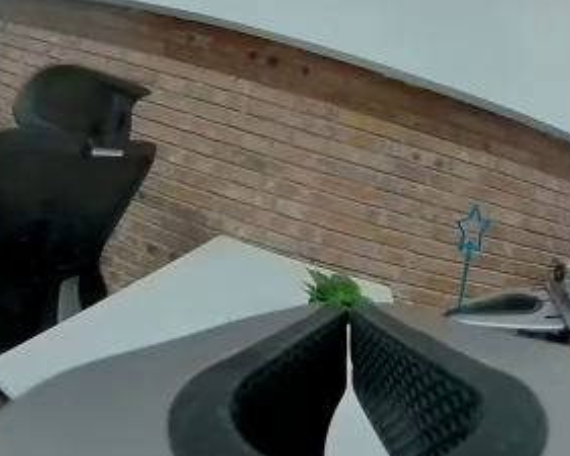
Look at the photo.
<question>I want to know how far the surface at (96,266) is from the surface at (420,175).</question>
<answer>approx 110.1 cm</answer>
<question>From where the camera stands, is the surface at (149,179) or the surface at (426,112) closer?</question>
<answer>The surface at (426,112) is closest.</answer>
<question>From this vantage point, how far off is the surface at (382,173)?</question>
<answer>Its depth is about 97.4 cm.</answer>
